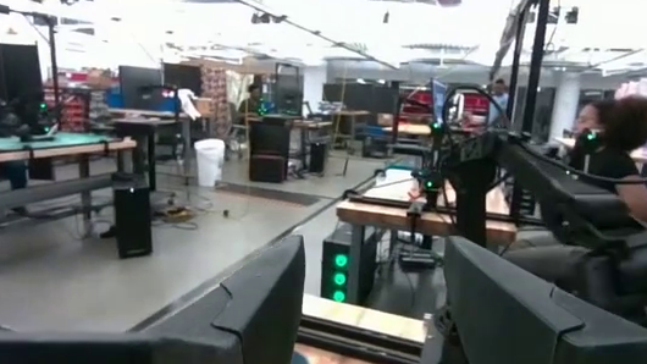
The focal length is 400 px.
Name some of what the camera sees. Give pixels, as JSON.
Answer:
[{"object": "seated person", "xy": [604, 148]}]

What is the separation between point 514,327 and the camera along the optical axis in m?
0.07

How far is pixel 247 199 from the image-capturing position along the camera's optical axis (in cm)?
499.8

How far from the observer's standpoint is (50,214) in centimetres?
343.3

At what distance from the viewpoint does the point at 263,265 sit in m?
0.08

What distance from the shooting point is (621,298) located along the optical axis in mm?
370

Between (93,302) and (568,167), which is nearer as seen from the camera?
(568,167)

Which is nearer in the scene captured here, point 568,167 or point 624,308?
point 624,308

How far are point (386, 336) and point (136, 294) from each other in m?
2.38

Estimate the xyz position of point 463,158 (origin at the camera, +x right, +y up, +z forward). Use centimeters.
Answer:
(22.7, 3.9, 63.0)

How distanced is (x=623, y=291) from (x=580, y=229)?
0.07m

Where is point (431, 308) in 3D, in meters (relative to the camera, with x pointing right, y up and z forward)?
(0.628, -0.733, 2.252)

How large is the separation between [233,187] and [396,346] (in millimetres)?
4882

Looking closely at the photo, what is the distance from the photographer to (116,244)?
11.443 ft

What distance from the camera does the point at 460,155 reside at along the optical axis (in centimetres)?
63.4

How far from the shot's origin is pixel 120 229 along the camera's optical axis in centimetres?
321.1

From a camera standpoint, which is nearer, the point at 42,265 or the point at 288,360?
the point at 288,360

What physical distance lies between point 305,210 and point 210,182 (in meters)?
1.49
